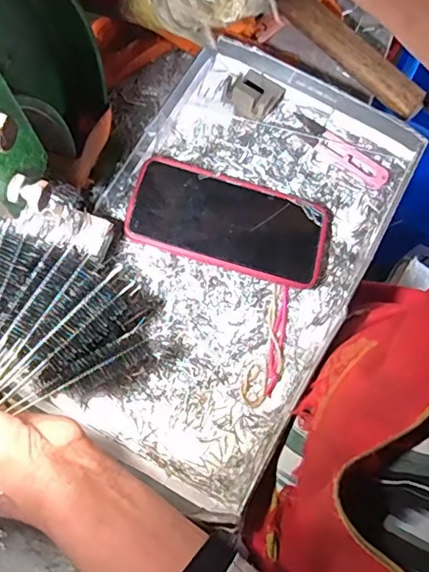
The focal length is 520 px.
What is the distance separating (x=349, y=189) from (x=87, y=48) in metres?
0.245

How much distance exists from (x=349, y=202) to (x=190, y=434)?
24.0 centimetres

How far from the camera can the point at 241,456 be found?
0.404 m

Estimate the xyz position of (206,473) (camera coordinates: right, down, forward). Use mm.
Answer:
(-6, 142, 398)

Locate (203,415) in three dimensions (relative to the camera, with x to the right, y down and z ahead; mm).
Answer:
(-9, 100, 408)

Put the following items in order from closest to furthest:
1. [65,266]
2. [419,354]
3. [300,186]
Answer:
[419,354] < [65,266] < [300,186]

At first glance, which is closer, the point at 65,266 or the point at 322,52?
the point at 65,266

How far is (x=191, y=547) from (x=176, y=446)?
96 millimetres

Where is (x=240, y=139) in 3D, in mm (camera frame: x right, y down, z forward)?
(23, -132, 465)

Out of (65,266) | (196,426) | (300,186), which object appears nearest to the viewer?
(65,266)

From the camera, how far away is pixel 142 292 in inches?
16.21

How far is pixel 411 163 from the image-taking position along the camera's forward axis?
18.42 inches

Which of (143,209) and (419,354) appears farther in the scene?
(143,209)

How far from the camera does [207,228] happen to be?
1.376ft

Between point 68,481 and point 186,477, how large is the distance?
13.2cm

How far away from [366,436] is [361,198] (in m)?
0.230

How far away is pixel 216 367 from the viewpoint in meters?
0.417

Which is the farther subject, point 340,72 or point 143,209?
point 340,72

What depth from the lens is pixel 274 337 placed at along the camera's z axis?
0.426 metres

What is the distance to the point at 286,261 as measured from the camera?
42.4 cm

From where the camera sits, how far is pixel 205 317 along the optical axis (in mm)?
425

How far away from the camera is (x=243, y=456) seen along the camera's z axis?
1.324ft

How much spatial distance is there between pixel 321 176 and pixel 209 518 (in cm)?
29.4
